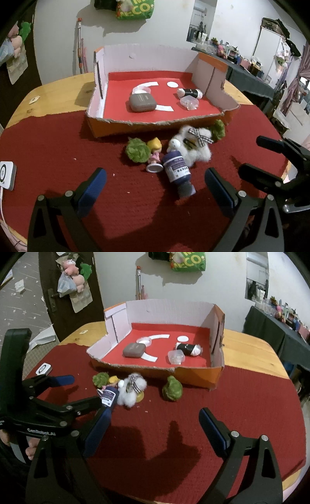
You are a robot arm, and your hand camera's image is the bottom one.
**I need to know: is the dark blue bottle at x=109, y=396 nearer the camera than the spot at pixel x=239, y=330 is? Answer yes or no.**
Yes.

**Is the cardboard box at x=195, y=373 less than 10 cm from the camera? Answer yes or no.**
No.

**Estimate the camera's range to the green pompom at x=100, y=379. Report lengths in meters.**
~0.210 m.

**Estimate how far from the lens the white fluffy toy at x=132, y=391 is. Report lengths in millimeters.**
~171 mm.

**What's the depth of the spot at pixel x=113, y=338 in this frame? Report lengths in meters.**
~0.324 m.

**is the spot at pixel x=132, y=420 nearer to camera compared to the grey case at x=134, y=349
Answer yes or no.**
Yes.

